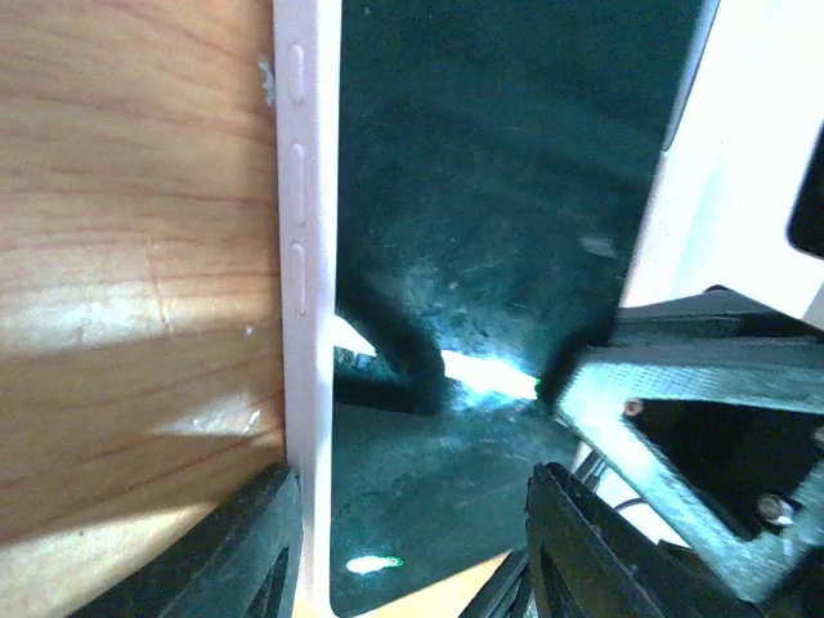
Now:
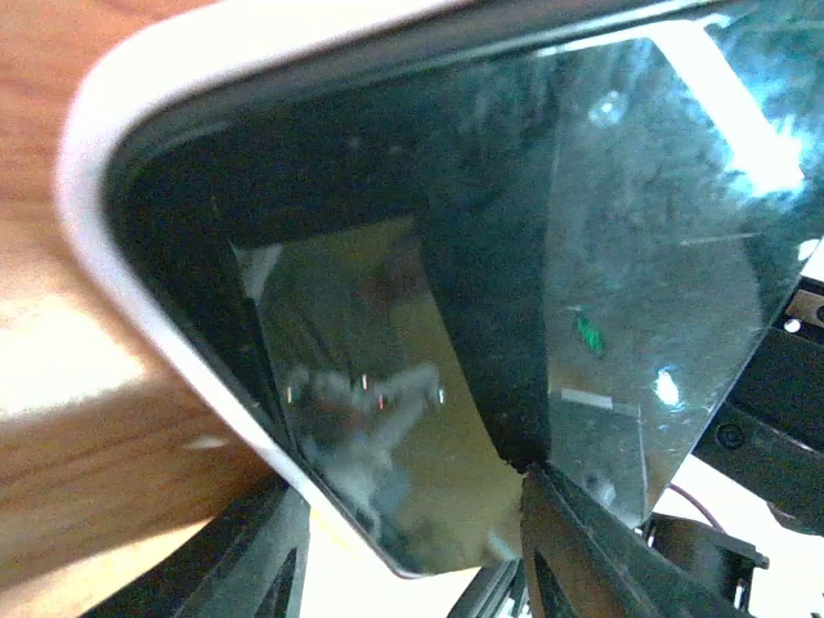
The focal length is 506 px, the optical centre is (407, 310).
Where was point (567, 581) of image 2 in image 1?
on the gripper
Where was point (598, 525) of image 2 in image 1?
on the gripper
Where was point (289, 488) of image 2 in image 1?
on the gripper
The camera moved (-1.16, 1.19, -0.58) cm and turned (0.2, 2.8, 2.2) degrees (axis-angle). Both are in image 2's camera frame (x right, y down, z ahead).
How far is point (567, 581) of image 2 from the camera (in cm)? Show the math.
Match in image 1: it moves with the camera, so can't triangulate
Depth ≈ 6.9 cm
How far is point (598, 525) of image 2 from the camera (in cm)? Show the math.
Match in image 1: it moves with the camera, so can't triangulate
Depth ≈ 6.7 cm
